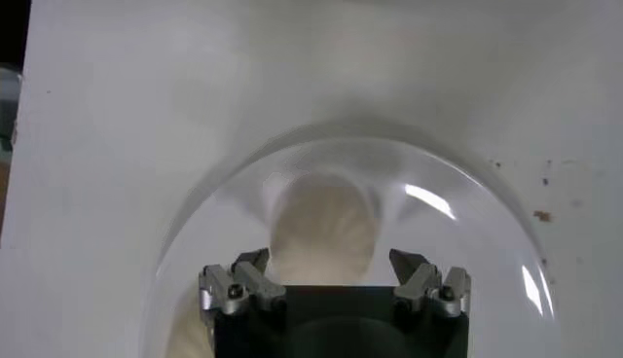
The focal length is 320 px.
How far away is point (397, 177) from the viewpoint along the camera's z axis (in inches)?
9.93

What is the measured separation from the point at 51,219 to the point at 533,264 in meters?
0.395

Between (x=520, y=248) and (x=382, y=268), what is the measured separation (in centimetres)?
11.1

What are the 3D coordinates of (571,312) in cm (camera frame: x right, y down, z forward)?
(21.8, 11.2, 26.8)

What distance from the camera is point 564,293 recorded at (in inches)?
10.58

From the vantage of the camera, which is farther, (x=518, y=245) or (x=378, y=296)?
(x=518, y=245)

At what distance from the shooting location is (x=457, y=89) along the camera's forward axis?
272mm

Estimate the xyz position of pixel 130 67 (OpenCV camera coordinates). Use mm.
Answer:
(-155, -95, 266)

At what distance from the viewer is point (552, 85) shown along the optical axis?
273mm

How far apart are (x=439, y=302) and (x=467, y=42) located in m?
0.228

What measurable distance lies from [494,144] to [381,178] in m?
0.107

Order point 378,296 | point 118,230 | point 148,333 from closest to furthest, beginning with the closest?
point 378,296 → point 148,333 → point 118,230

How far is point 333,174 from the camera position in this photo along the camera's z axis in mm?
253

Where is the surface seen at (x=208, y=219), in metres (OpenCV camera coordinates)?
(-0.082, 0.030, 0.244)

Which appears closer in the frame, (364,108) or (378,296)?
(378,296)

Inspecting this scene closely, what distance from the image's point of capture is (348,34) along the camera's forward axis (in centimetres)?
27.2

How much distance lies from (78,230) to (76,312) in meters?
0.068

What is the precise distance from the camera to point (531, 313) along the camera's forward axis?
0.256 meters

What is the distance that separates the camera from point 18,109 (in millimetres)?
263

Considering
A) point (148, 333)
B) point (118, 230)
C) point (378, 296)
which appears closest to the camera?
point (378, 296)

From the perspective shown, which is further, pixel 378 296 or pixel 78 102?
pixel 78 102

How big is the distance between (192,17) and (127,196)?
16.0cm

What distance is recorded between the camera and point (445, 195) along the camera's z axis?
0.830 feet
